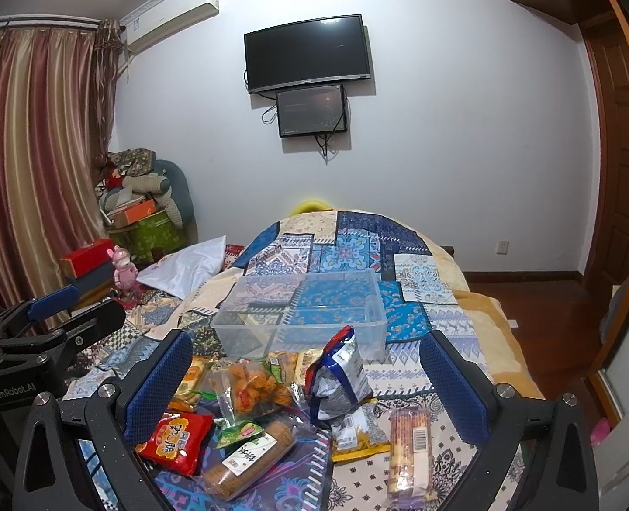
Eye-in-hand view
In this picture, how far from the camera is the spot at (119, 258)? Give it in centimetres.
98.0 cm.
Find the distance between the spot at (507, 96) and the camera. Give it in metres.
1.096 m.
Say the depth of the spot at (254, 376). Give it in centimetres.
27.8 cm.
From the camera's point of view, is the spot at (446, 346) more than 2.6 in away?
Yes.
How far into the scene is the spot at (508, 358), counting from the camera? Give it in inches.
13.0 in.
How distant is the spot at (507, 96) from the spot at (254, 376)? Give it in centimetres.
183.7 cm.
